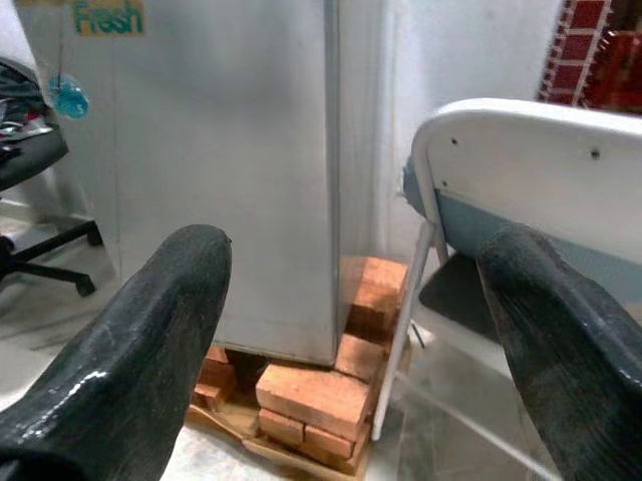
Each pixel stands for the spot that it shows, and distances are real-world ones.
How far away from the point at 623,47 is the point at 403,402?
813mm

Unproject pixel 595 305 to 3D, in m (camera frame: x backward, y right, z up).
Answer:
(-0.067, 0.046, -0.011)

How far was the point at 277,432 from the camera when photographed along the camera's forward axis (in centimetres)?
81.0

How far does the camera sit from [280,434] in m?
0.809

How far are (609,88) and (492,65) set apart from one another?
20.5cm

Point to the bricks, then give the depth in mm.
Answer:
(312, 396), 753 mm

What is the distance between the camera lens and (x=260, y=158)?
1.776ft

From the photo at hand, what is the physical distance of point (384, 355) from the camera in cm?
85.8

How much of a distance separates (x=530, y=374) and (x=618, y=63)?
2.763ft

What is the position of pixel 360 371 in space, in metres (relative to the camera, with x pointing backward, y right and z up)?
(-0.792, 0.083, -0.262)

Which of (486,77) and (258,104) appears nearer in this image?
(258,104)

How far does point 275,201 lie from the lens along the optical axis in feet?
1.894

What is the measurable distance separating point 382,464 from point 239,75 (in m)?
0.776

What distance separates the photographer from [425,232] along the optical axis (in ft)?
2.160

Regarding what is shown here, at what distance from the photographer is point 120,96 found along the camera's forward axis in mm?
552

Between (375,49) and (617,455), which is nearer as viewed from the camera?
(617,455)

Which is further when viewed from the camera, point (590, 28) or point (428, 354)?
point (428, 354)

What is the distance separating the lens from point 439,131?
47.0 cm
